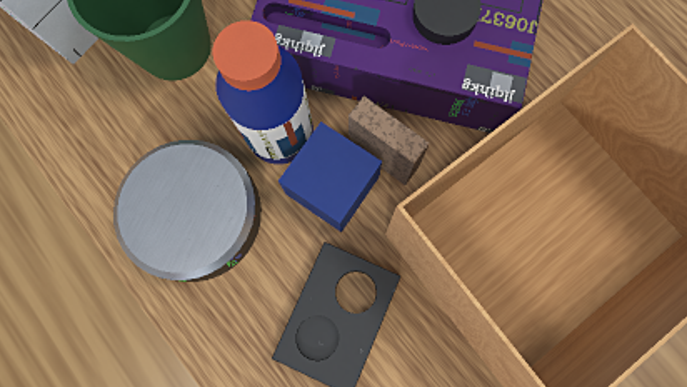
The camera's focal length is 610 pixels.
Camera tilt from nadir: 11°
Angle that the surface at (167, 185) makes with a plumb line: 90°
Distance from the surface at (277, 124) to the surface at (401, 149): 7.0 cm
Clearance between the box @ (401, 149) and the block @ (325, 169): 0.5 cm
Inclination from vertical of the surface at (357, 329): 90°
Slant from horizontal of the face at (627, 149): 90°
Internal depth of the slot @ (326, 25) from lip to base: 1.3 cm
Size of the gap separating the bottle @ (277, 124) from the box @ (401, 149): 2.5 cm
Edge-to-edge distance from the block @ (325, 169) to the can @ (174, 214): 1.7 cm
